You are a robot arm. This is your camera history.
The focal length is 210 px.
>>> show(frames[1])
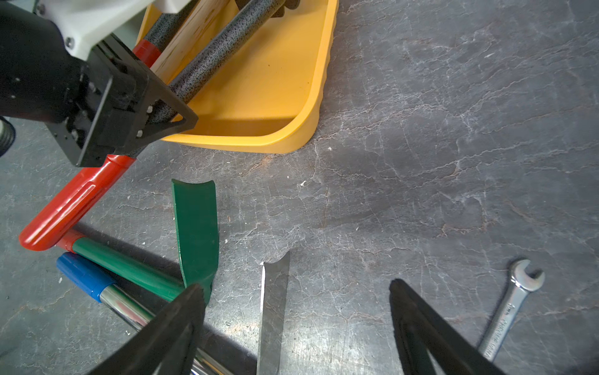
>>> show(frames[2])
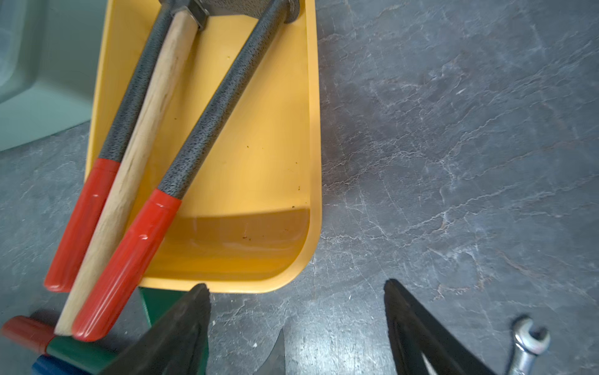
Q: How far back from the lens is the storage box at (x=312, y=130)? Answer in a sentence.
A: The distance from the camera to the storage box at (x=312, y=130) comes out to 6.1 inches.
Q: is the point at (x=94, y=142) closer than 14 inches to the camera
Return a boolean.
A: True
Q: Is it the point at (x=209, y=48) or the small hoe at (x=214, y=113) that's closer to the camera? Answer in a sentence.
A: When the point at (x=209, y=48) and the small hoe at (x=214, y=113) are compared by distance to the camera, the closer is the small hoe at (x=214, y=113).
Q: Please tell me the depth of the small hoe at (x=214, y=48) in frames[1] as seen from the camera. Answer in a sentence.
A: The camera is separated from the small hoe at (x=214, y=48) in frames[1] by 8.3 inches.
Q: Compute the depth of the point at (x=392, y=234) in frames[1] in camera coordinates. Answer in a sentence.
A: From the lens, the point at (x=392, y=234) in frames[1] is about 8.1 inches away.
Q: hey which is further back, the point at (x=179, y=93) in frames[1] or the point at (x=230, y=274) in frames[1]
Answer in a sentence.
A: Between the point at (x=179, y=93) in frames[1] and the point at (x=230, y=274) in frames[1], the one lying at greater depth is the point at (x=230, y=274) in frames[1].
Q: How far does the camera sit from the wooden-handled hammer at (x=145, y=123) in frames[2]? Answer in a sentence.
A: From the lens, the wooden-handled hammer at (x=145, y=123) in frames[2] is about 8.6 inches away.
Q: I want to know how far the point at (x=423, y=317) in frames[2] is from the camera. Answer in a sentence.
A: As far as I can tell, the point at (x=423, y=317) in frames[2] is 2.8 inches from the camera.
